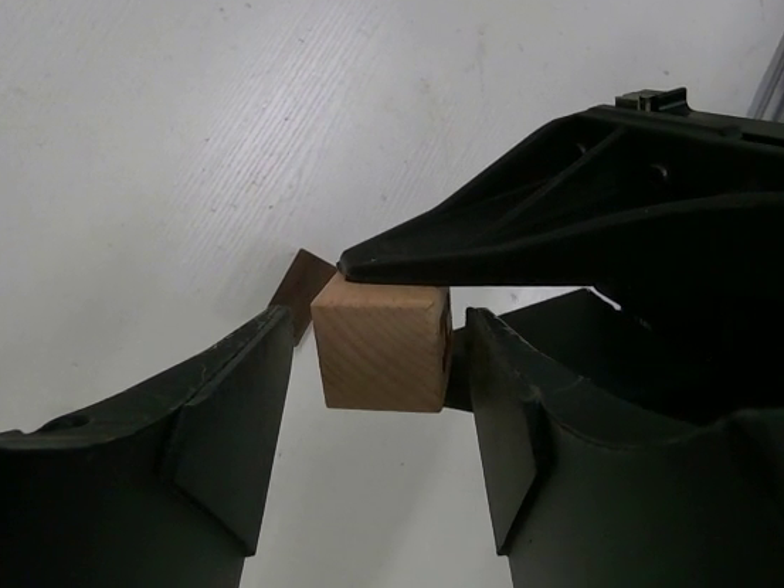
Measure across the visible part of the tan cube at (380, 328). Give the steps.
Actual span ≈ 3.0 cm
Edges: (378, 410), (382, 284)
Span in pixels = sqrt((382 - 378)^2 + (410 - 284)^2) = 126 px
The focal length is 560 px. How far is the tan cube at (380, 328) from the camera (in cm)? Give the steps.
Distance = focal length * actual span / span in pixels = 560 * 3.0 / 126 = 13.3 cm
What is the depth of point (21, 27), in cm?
36.3
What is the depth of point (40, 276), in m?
0.360
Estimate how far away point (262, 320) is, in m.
0.133
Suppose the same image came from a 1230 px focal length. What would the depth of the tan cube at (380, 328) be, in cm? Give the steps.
Distance = focal length * actual span / span in pixels = 1230 * 3.0 / 126 = 29.3 cm
